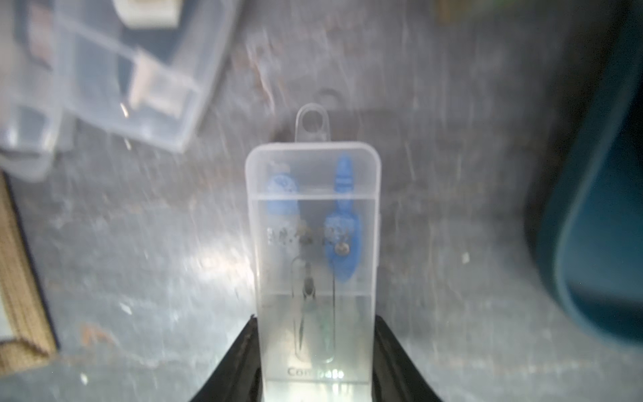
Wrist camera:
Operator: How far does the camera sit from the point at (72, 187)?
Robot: 3.7 inches
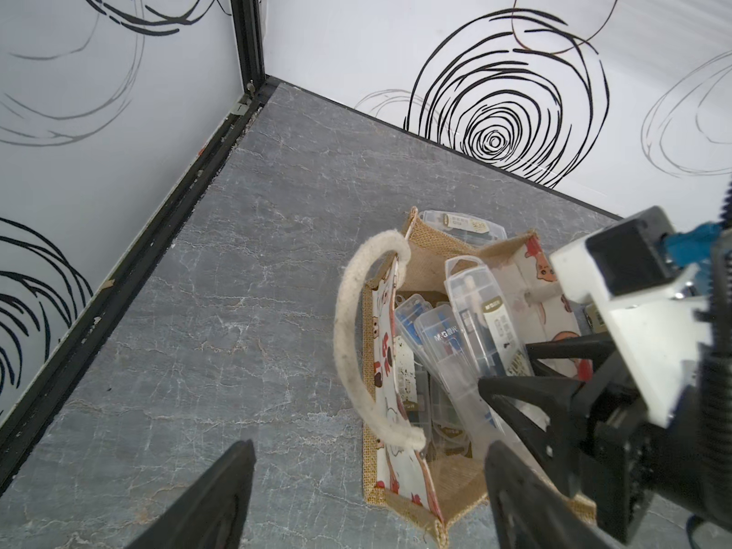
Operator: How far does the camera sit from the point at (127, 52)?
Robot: 12.5 inches
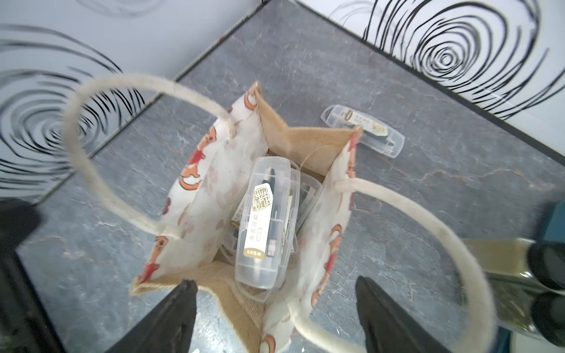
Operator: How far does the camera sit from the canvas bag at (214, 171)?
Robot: 9.2 inches
